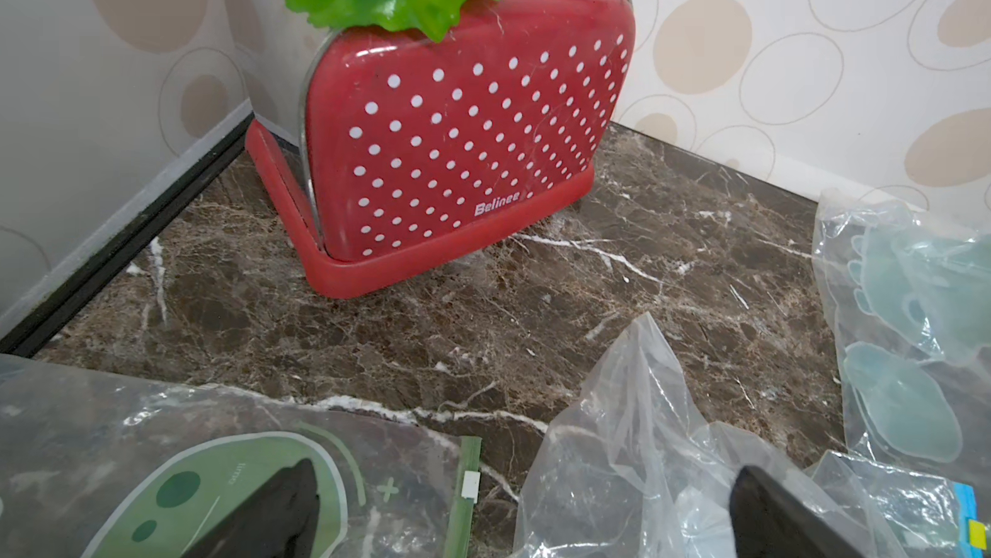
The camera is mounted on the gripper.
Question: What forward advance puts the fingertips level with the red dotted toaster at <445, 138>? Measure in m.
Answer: Approximately 0.190 meters.

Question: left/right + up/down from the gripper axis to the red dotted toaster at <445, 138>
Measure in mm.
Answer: The in-plane displacement from the gripper axis to the red dotted toaster at <445, 138> amounts to 43 millimeters to the left and 31 millimeters up.

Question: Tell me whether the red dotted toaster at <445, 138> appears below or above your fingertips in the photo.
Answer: In the photo, the red dotted toaster at <445, 138> is above the fingertips.

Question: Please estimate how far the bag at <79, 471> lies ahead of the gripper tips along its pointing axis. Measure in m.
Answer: Roughly 0.090 meters ahead of the tips.

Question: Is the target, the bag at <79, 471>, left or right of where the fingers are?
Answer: Left, no doubt.

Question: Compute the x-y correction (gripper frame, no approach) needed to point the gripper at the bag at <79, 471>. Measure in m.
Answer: Aligning the claw with the bag at <79, 471> in the tool frame takes 0.236 meters to the left and 0.113 meters down.

